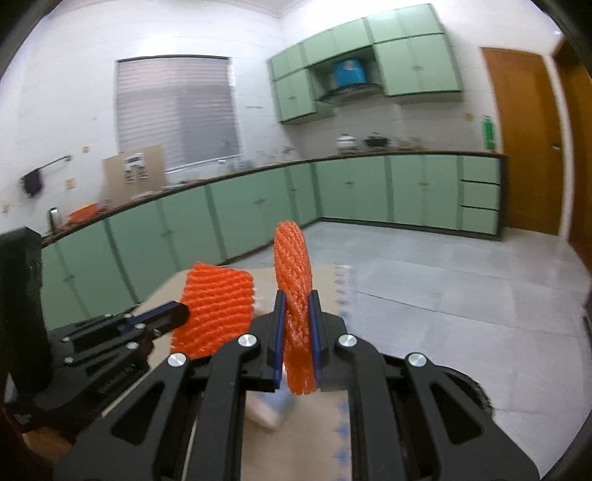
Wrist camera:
Q1. As seen in the photo, which lies farther from the camera: point (393, 207) or point (325, 205)?
A1. Point (325, 205).

Q2. Which is nearer to us in this shot, point (327, 186) or point (164, 331)?
A2. Point (164, 331).

Q3. Find out if point (366, 215) is farther than 5m from the camera
A3. No.

Q4. From the camera, how far is point (369, 219) (m)?
A4. 2.33m.

Q5. how far is it point (325, 205) to point (366, 215)
(Unit: m)
A5. 0.54m.

